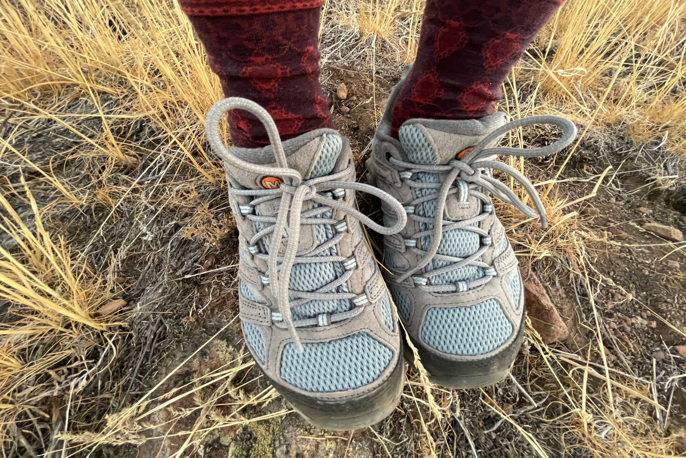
**How much distance separates the camera from the pair of hiking shoes (mm)? Just the number.**
258

**How much distance separates the camera from the spot at column 400, row 271 (mm)? Just the number.**
287

**How much distance separates the camera from the small rock at column 543, row 312 (mm)? Just the number.**
308

**How much distance separates the camera from the gray hiking shoe at column 311, row 276 (mm)? Just the number.**
251

